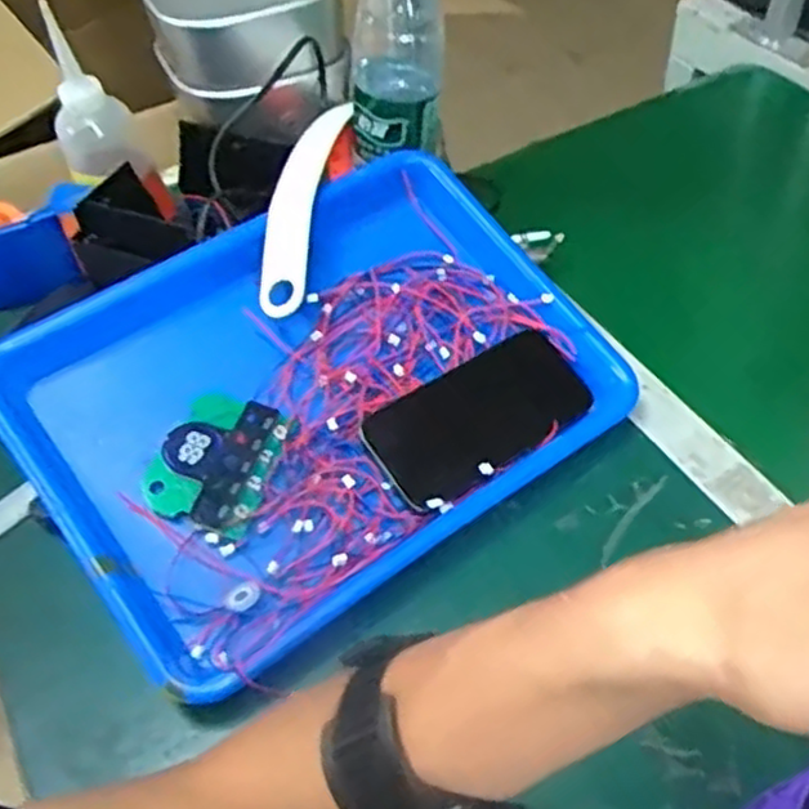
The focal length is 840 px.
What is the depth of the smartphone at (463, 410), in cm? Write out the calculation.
Opposite edges: (387, 474), (567, 359)
Real size parallel to the image plane ~ 13.5 cm
Apparent size = sqrt((567 - 387)**2 + (474 - 359)**2) = 214 px
Depth = focal length * real size / apparent size = 840 * 13.5 / 214 = 53.0 cm
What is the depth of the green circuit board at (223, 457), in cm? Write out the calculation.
Opposite edges: (255, 401), (202, 530)
Real size parallel to the image plane ~ 8.2 cm
Apparent size = sqrt((255 - 202)**2 + (530 - 401)**2) = 139 px
Depth = focal length * real size / apparent size = 840 * 8.2 / 139 = 49.6 cm
